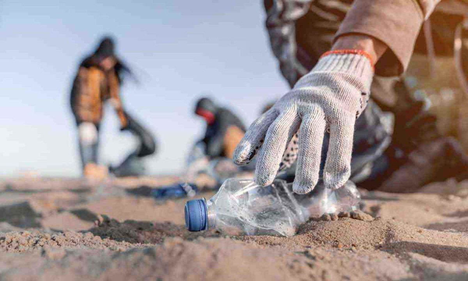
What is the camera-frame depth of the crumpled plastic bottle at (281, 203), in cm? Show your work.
Opposite edges: (184, 204), (355, 210)
Real span across the line of sight ≈ 19.1 cm
Span in pixels = √((355 − 184)² + (210 − 204)²) = 171 px
Focal length ≈ 370 px
Distance = focal length × real span ÷ span in pixels = 370 × 19.1 ÷ 171 = 41.3 cm
